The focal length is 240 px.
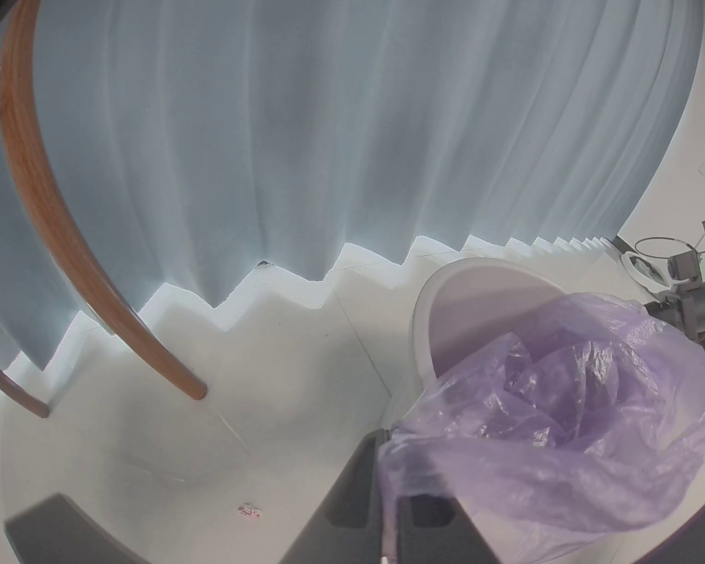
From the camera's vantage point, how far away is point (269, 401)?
32.5cm

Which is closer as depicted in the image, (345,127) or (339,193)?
(345,127)

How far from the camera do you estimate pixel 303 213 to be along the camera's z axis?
386mm

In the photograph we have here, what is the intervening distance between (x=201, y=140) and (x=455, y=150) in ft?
1.649

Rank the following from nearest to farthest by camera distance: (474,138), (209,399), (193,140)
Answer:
(193,140) → (209,399) → (474,138)

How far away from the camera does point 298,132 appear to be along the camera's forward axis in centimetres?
30.3

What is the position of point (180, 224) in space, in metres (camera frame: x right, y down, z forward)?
(-0.245, -0.086, 0.305)

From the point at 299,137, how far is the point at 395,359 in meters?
0.378

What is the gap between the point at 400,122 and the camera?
37.6 centimetres

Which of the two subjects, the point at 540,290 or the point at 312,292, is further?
the point at 312,292

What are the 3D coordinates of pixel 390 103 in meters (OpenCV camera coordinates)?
(0.056, -0.311, 0.363)

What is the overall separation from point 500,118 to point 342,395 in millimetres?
631

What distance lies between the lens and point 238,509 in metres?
0.207

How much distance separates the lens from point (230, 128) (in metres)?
0.304

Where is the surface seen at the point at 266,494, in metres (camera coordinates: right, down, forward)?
(-0.119, 0.262, 0.227)

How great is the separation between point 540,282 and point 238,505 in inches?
17.57

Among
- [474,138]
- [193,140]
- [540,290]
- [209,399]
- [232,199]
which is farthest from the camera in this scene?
[474,138]

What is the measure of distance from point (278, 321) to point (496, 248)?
75.0 centimetres

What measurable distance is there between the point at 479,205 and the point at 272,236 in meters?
0.489

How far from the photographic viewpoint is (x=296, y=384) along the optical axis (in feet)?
1.153

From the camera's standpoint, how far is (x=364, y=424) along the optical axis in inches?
12.23

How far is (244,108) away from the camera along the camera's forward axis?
12.08 inches

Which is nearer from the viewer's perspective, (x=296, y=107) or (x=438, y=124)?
(x=296, y=107)
